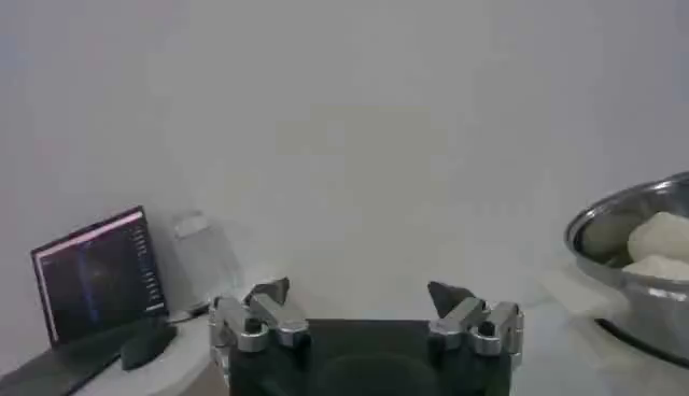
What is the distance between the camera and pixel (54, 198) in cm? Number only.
89.4
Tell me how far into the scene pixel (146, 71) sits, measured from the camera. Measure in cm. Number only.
79.0
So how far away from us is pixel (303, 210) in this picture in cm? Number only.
76.0
